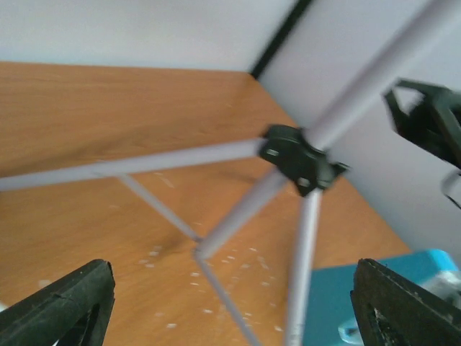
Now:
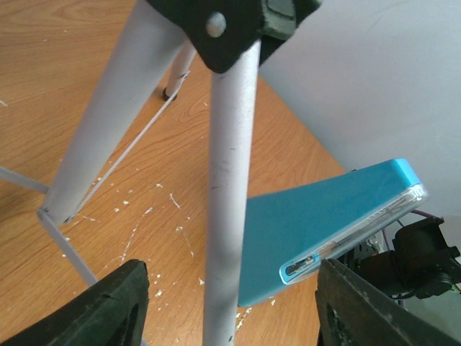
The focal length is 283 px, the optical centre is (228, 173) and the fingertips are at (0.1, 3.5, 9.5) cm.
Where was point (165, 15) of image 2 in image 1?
[284, 173]
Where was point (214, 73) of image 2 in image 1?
[299, 196]
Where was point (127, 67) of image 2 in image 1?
[261, 189]
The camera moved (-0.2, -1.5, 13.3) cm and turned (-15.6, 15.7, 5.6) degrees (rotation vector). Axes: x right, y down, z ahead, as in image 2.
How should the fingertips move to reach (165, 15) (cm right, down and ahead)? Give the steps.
Match in image 1: (284, 173)
Lens distortion: small
Without the rotation = (284, 173) rotated by (15.6, -15.7, -5.6) degrees = (202, 92)
Disparity in y = 92 − 15 = 77 px
Pixels from centre = 92 − 173 = -81 px
Depth = (focal length × move down − pixels from centre × move ahead) ÷ disparity = (283 × (-1.5) − (-81) × 13.3) ÷ 77 = (-424.5 − (-1077.3)) ÷ 77 = 652.8 ÷ 77 = 8.5 cm
Right of the camera = (x − centre x) × depth ÷ focal length = (165 − 228) × 8.5 ÷ 283 = -1.9 cm
Down from the camera = (y − centre y) × depth ÷ focal length = (15 − 173) × 8.5 ÷ 283 = -4.7 cm
From the fingertips = (right, down, depth) − fingertips = (-1.9, -4.7, 8.5) − (0.1, 3.5, 9.5) = (-2.0, -8.2, -1.0) cm
Is that point where the fingertips would close? no
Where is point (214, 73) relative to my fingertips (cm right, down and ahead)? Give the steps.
Match in image 1: (299, 196)
Lens distortion: small
Without the rotation = (299, 196) rotated by (15.6, -15.7, -5.6) degrees = (218, 115)
Disparity in y = 115 − 73 = 42 px
Pixels from centre = 115 − 173 = -58 px
Depth = (focal length × move down − pixels from centre × move ahead) ÷ disparity = (283 × (-1.5) − (-58) × 13.3) ÷ 42 = (-424.5 − (-771.4)) ÷ 42 = 346.9 ÷ 42 = 8.3 cm
Right of the camera = (x − centre x) × depth ÷ focal length = (214 − 228) × 8.3 ÷ 283 = -0.4 cm
Down from the camera = (y − centre y) × depth ÷ focal length = (73 − 173) × 8.3 ÷ 283 = -2.9 cm
From the fingertips = (right, down, depth) − fingertips = (-0.4, -2.9, 8.3) − (0.1, 3.5, 9.5) = (-0.5, -6.4, -1.2) cm
Is that point where the fingertips would close? no
